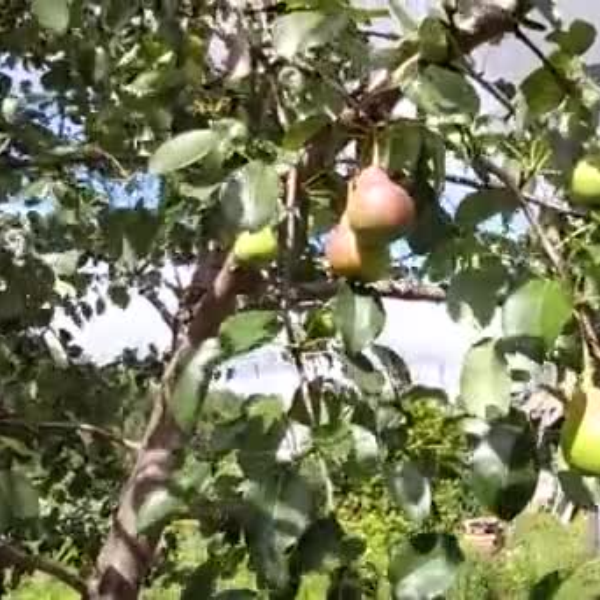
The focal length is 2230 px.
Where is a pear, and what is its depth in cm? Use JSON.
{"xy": [599, 434], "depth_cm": 174.2}
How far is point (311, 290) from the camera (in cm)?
216.9
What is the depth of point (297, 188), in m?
1.969
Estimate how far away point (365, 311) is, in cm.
185.9
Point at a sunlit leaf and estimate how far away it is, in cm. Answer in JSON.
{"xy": [504, 469], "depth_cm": 177.9}
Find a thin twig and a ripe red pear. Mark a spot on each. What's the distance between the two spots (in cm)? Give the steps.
Thin twig: at (551, 257), depth: about 180.1 cm
Ripe red pear: at (378, 206), depth: about 183.2 cm
Gap in the image plane: about 14.8 cm
Depth gap = 183.2 - 180.1 = 3.1 cm
Total distance = sqrt(gap in the image plane^2 + depth gap^2) = sqrt(14.8^2 + 3.1^2) = 15.1 cm
